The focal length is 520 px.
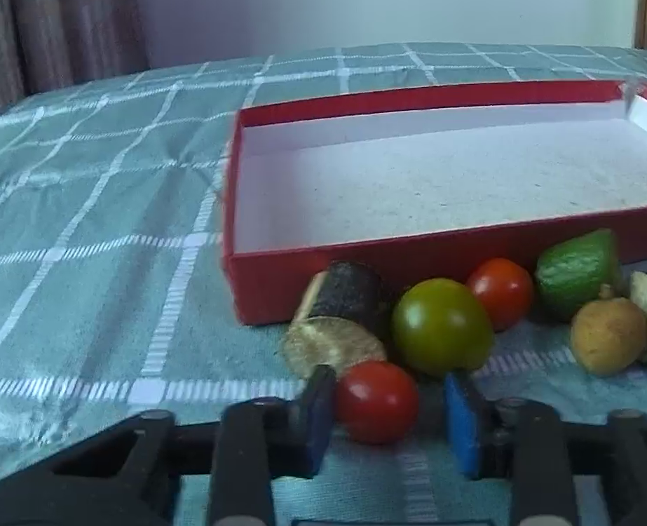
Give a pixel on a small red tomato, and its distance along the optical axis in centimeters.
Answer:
[377,402], 14.4 centimeters

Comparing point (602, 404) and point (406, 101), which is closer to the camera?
point (602, 404)

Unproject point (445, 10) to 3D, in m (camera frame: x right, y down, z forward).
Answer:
(0.267, -0.582, 1.079)

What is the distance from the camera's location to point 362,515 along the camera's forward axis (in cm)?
13.2

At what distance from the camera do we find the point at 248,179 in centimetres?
32.4

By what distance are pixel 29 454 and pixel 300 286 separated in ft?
0.397

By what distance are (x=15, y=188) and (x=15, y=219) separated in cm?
6.2

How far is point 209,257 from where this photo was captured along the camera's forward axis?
256mm

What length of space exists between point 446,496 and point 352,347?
0.054 meters

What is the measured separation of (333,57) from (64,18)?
2.736 ft

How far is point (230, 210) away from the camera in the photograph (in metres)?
0.230

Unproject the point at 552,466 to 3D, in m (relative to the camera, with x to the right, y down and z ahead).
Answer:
(0.036, 0.033, 0.073)

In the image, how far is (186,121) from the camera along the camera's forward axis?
0.443m

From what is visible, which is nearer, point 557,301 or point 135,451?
point 135,451

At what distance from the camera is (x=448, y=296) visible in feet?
0.550

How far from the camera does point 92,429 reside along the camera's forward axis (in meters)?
0.164

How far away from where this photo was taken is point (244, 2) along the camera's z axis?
3.846 feet

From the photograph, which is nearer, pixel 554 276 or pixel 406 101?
pixel 554 276
